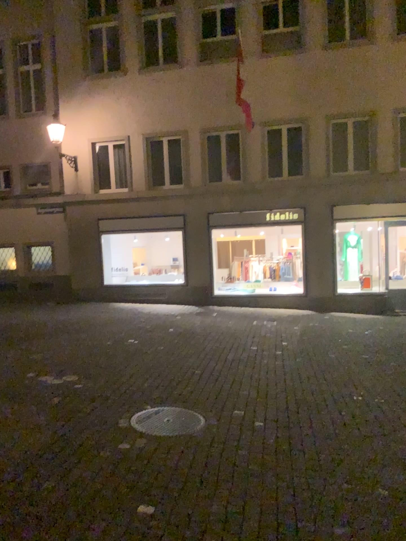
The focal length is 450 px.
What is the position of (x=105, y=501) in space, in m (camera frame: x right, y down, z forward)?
(-0.65, 1.60, 3.06)

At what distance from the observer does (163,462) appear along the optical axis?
3623 mm

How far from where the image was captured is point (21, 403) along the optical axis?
4.48m

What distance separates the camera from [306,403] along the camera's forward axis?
4.99 m

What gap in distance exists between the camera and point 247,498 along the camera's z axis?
3.14 meters

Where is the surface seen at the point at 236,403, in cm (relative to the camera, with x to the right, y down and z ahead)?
(38, 151, 489)

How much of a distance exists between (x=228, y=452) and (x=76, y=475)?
4.12 feet

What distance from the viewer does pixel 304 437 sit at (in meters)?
4.18

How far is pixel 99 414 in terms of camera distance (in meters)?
4.42

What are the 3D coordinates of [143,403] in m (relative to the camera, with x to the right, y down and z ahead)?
(-0.61, 1.45, 4.73)

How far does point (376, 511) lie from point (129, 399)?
8.68ft

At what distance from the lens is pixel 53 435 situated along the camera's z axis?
3.93 meters

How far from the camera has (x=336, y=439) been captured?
13.6 feet

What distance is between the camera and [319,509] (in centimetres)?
303
